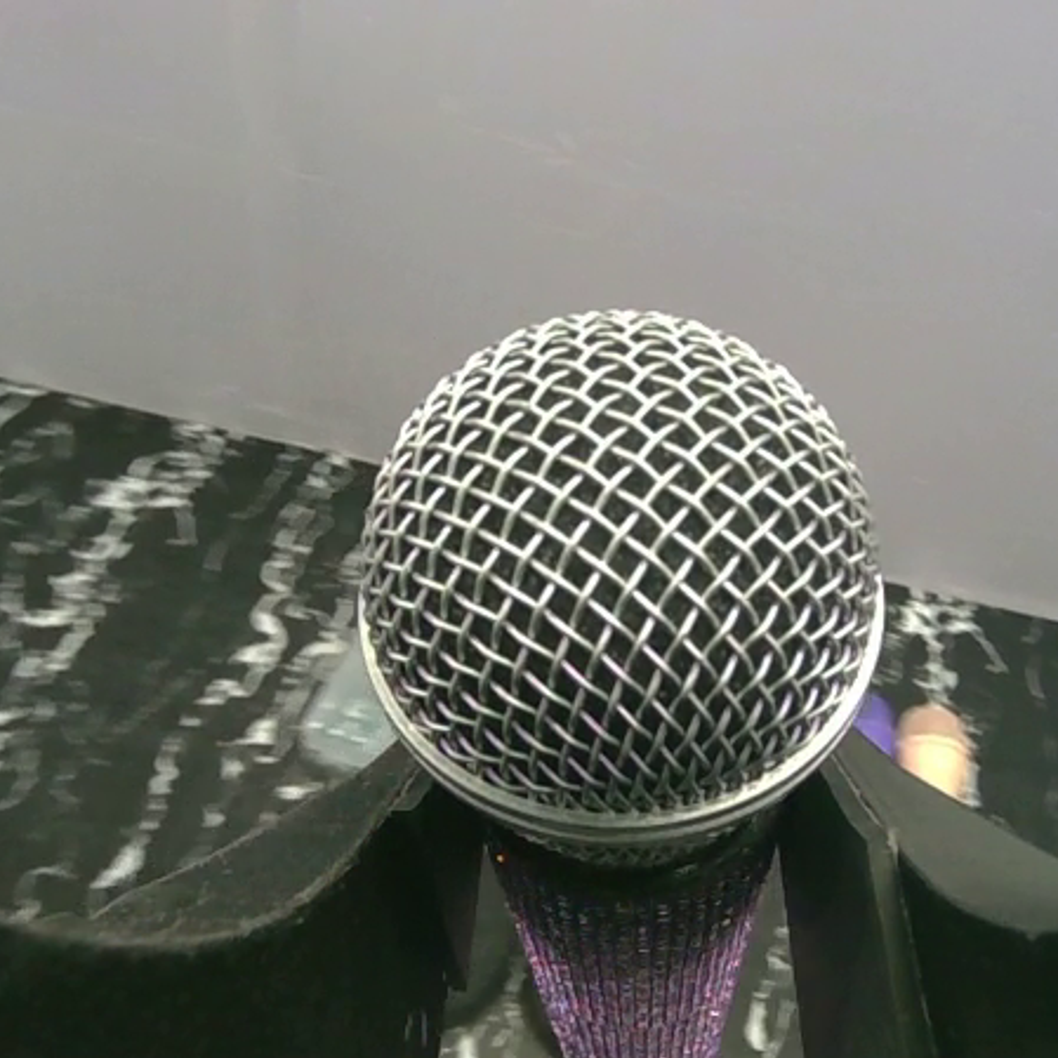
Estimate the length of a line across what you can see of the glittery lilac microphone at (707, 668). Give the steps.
Real span ≈ 4.3 cm
Opposite edges: (459, 796), (878, 582)
Span in the image = sqrt((878 - 459)^2 + (796 - 582)^2) = 470 px
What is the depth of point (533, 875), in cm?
11.2
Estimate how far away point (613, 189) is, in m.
0.620
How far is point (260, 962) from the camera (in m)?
0.060
